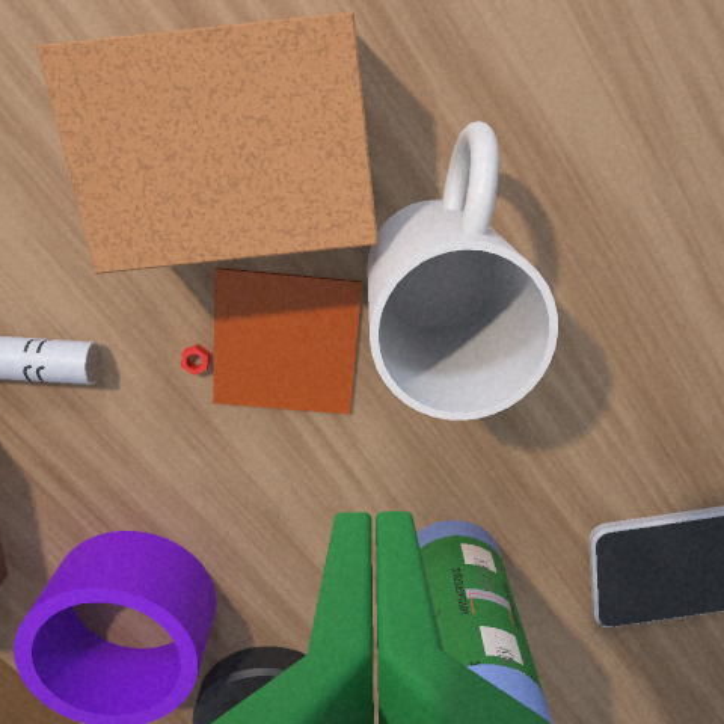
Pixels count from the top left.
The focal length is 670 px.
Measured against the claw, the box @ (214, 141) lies left.
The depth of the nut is 339 mm.
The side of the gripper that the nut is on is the left.
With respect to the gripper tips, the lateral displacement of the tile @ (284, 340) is 43 mm to the left.
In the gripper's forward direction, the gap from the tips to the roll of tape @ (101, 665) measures 209 mm.
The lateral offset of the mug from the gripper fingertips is 43 mm to the right.
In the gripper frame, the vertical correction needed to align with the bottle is 163 mm down.
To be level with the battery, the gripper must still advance 215 mm.
